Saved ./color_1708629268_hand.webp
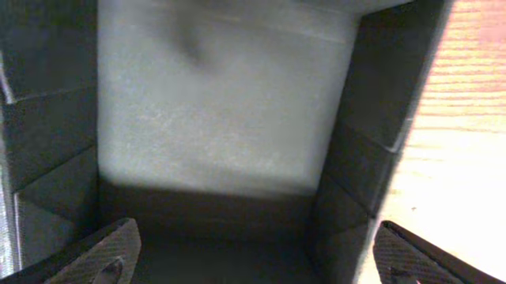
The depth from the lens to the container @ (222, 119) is 0.191 m.
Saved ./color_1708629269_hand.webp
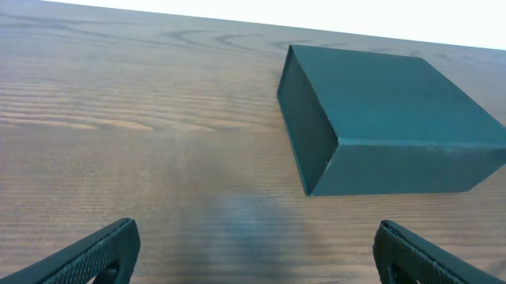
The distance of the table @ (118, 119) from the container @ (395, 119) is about 0.303 m.
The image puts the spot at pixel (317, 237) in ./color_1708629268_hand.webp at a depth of 0.210 m.
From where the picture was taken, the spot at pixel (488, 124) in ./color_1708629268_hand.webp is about 0.221 m away.
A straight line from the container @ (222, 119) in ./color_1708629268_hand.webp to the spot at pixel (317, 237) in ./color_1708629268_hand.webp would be 0.124 m long.
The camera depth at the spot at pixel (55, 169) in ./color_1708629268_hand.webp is 0.143 m.
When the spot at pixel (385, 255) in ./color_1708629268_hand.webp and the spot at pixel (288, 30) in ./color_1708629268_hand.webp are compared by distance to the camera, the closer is the spot at pixel (385, 255) in ./color_1708629268_hand.webp.
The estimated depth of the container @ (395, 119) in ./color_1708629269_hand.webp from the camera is 0.241 m.
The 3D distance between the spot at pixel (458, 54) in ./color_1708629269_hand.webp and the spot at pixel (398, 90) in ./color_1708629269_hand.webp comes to 0.539 m.
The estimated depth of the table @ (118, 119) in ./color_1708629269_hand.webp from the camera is 0.306 m.
